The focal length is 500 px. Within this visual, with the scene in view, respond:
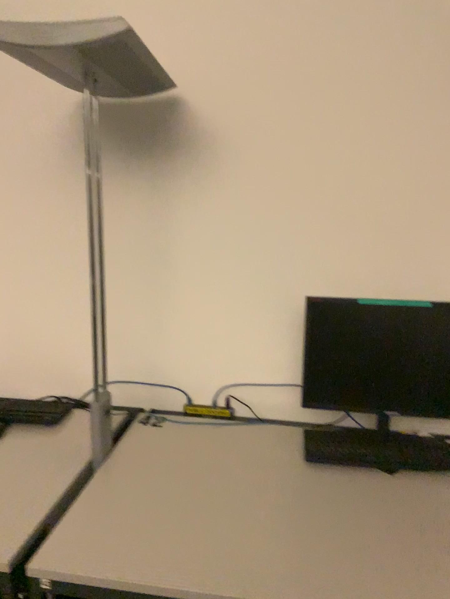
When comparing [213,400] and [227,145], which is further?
[213,400]

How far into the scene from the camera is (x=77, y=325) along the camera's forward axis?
198 cm

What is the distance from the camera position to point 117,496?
1344mm

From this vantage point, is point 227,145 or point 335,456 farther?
point 227,145

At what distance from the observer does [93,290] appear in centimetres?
192

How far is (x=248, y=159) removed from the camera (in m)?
1.74

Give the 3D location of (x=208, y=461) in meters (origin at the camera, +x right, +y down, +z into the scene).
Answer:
(-0.05, 0.51, 1.52)

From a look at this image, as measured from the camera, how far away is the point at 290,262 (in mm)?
1791

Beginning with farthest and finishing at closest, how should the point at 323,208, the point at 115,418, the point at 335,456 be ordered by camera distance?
the point at 115,418
the point at 323,208
the point at 335,456

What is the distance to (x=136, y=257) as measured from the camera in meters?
1.87

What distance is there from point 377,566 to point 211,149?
134 cm

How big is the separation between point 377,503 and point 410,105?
122 cm

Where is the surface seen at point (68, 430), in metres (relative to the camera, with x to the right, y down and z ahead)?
(-0.53, 0.47, 1.69)

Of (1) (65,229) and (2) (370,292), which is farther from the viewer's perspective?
(1) (65,229)

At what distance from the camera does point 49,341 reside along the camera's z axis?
201 centimetres

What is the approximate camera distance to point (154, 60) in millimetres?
1666

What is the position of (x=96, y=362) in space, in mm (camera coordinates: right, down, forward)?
(-420, 229, 1636)

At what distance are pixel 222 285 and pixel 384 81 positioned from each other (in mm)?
874

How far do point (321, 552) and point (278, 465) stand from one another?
366 millimetres

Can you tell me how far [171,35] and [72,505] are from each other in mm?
1495

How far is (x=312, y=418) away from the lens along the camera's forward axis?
184 centimetres

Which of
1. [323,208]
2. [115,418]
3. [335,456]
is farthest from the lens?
[115,418]

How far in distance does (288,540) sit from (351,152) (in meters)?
1.21
